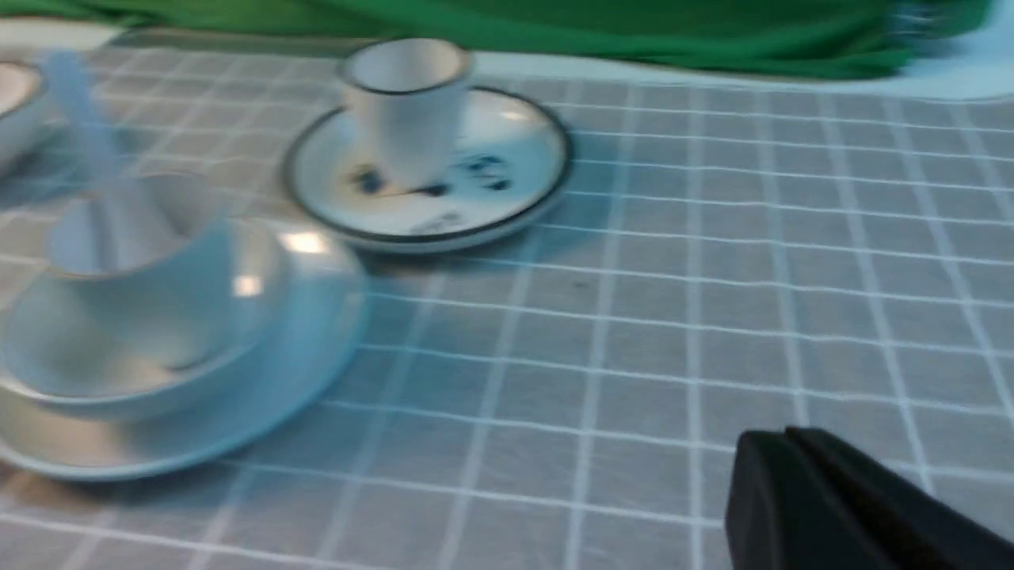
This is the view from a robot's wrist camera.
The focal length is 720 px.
Question: Check whether the width of the cup at x=406, y=76 is under 3 centimetres.
(A) No
(B) Yes
Answer: (A) No

Question: What's the z-distance of the cup at x=406, y=76 from the camera?
(A) 278.0 centimetres
(B) 151.4 centimetres
(C) 44.9 centimetres
(D) 82.4 centimetres
Answer: (C) 44.9 centimetres

